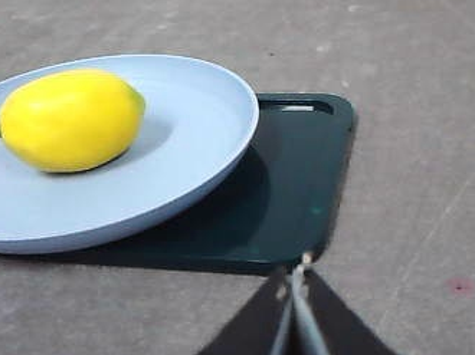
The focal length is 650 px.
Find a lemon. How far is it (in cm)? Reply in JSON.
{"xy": [69, 121], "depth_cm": 34.2}
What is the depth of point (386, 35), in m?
0.517
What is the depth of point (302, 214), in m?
0.330
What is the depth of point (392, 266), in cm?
30.1
